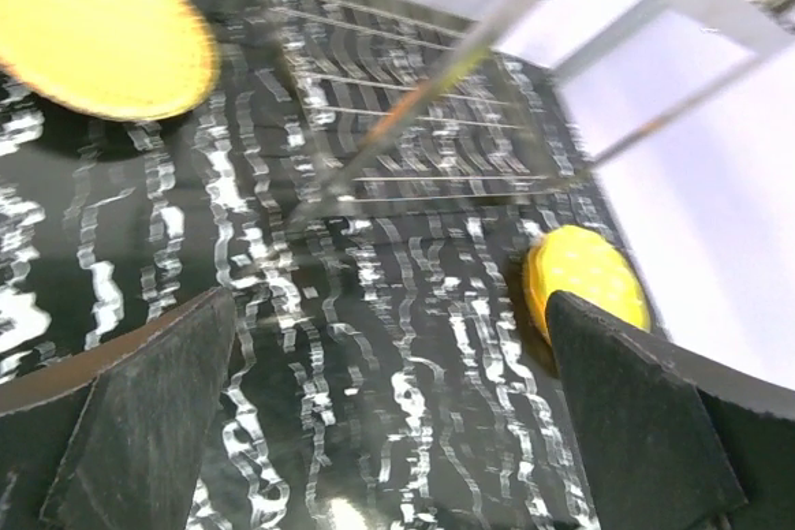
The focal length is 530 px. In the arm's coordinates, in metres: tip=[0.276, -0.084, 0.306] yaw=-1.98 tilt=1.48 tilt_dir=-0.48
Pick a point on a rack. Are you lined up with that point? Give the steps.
Rack: at (411, 100)
Spot straight below the gripper: (132, 461)
Error right in the image ~ 0.075 m
Error up in the image ~ 0.207 m
Image right, in the arm's axes = (cos(yaw), sin(yaw)) = (cos(-1.98), sin(-1.98)) = (-0.398, -0.917)
Image up, in the arm's axes = (-sin(yaw), cos(yaw)) = (0.917, -0.398)
Move = error right * image right + error up * image up = 0.075 * (-0.398, -0.917) + 0.207 * (0.917, -0.398) = (0.160, -0.151) m
Target = tip + move = (0.276, -0.084) + (0.160, -0.151) = (0.436, -0.235) m
Length of the move = sqrt(0.160**2 + (-0.151)**2) = 0.220 m
Lined up (within 0.02 m)? 0.220 >= 0.02, so no
